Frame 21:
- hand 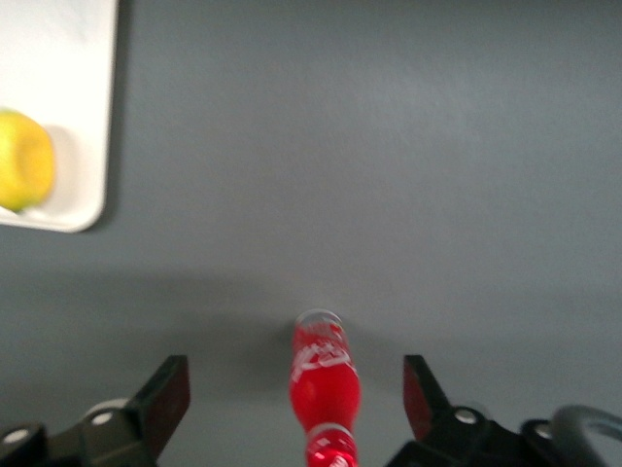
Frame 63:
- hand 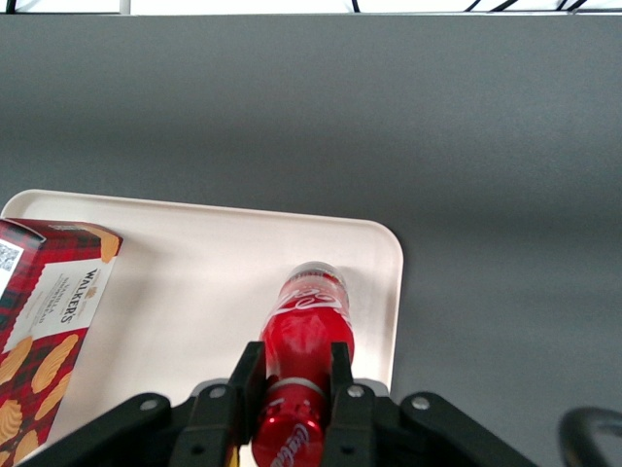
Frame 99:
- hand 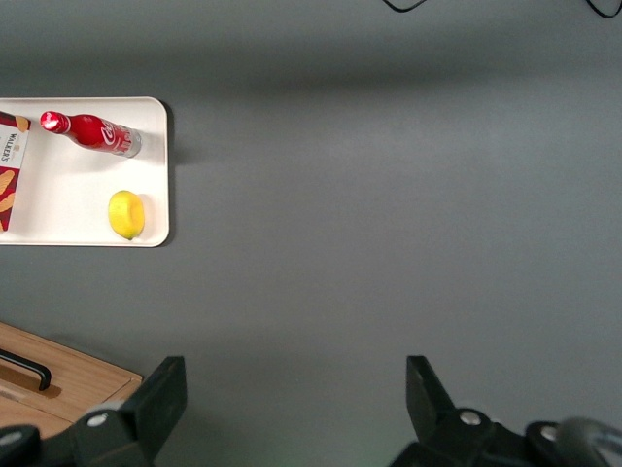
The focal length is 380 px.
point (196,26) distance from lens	66 cm
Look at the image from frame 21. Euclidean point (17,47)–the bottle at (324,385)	39 cm
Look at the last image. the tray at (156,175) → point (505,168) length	61 cm
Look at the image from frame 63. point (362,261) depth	34 cm
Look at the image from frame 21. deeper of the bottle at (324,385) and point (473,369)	point (473,369)
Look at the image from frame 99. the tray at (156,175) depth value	67 cm
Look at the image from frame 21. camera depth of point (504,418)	38 cm
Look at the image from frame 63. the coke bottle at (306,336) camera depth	16 cm
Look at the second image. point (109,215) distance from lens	35 cm
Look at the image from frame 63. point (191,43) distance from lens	36 cm
